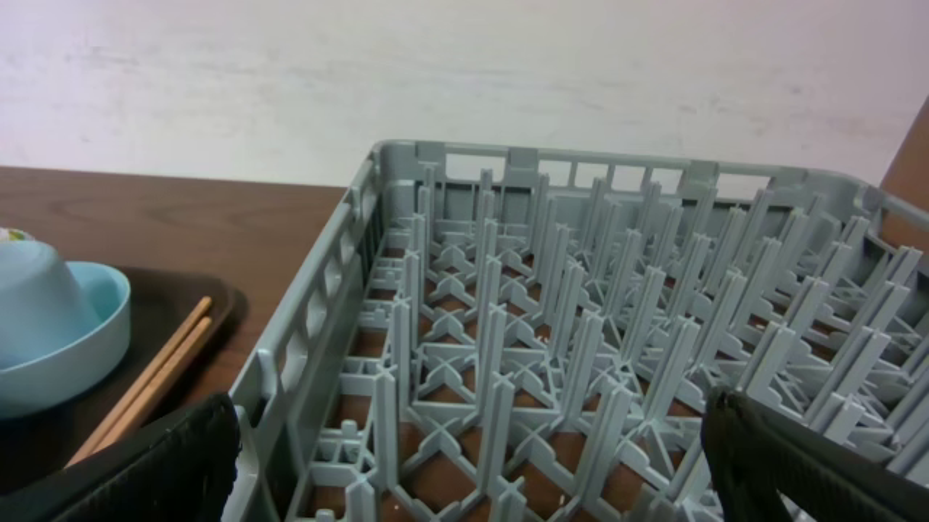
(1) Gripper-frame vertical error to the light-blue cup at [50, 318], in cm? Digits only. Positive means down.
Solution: 7.3
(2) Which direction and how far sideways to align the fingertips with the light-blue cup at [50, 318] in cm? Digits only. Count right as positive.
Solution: -24.0
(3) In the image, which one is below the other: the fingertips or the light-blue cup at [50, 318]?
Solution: The fingertips
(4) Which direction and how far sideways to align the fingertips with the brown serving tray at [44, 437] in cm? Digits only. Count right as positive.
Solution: -24.2
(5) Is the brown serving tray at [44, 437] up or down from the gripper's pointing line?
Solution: down
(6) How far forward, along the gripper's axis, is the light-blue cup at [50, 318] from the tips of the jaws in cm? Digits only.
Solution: 15.9
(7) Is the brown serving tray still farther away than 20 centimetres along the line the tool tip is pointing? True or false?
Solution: False
